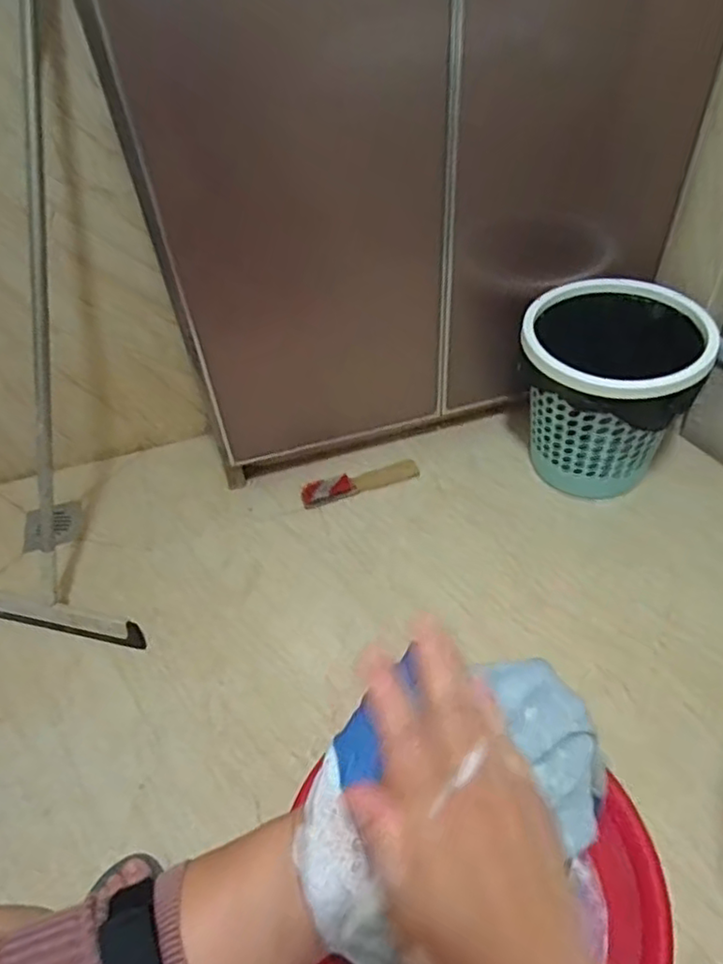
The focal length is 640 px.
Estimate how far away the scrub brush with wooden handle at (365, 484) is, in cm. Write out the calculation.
Edges: (301, 499), (417, 465)
Real size ≈ 21.5 cm
Size in pixels = sqrt((417 - 301)^2 + (499 - 465)^2) = 121 px
Distance = focal length * real size / size in pixels = 640 * 21.5 / 121 = 113.7 cm
